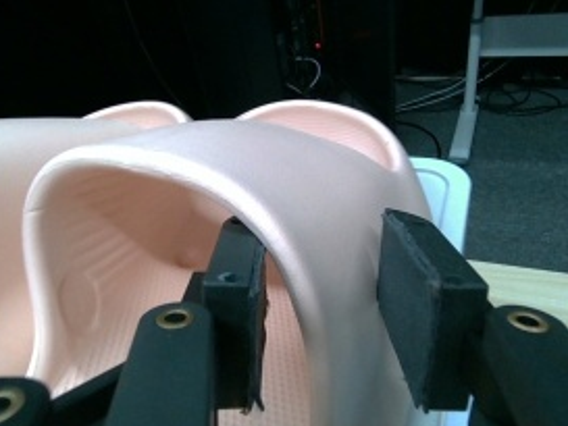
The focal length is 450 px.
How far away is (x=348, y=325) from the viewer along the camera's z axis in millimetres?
86

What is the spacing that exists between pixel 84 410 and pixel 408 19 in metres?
2.151

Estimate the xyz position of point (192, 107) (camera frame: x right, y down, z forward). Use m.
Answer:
(-0.331, -0.384, 1.629)

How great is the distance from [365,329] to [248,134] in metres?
0.055

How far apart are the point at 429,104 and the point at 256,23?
2.953 ft

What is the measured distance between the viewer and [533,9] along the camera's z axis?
1.694 metres

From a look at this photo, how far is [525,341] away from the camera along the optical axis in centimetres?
6.4

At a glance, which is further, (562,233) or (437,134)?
(437,134)

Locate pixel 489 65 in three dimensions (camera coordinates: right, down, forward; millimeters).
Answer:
(860, -618, 1890)

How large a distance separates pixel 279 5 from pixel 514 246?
112.8 centimetres

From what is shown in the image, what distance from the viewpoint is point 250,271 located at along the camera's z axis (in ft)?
0.249

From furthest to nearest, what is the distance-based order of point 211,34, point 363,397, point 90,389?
point 211,34 → point 363,397 → point 90,389

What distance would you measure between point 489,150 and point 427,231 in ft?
5.723

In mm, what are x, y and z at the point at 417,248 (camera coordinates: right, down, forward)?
(25, 7, 84)

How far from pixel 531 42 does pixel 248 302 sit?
1.924m

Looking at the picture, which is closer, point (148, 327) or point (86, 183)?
point (148, 327)

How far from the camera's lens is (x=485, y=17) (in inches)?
64.60

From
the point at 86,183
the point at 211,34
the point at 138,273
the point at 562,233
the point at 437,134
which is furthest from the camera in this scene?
the point at 437,134

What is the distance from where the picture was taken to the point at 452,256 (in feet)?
0.268

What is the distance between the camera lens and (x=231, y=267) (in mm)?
76

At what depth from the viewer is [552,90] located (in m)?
1.912

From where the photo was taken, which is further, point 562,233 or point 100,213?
point 562,233

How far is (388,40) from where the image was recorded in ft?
4.694
